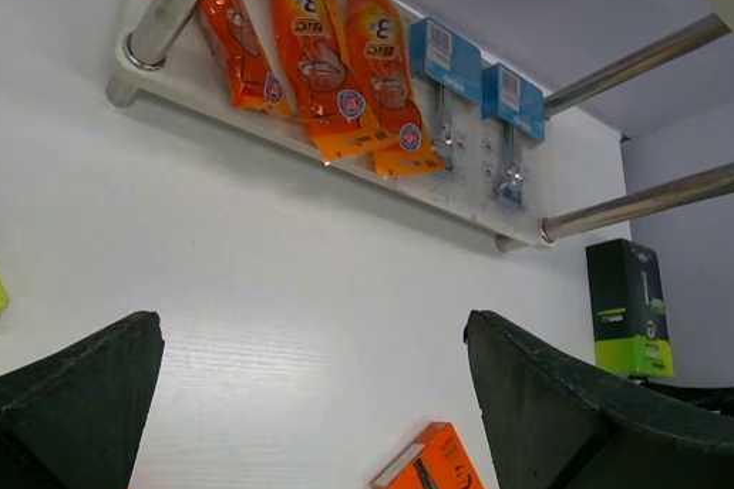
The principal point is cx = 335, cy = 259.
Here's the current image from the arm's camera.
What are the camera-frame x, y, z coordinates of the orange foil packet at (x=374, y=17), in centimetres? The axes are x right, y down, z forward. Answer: (3.6, -22.1, 50.7)
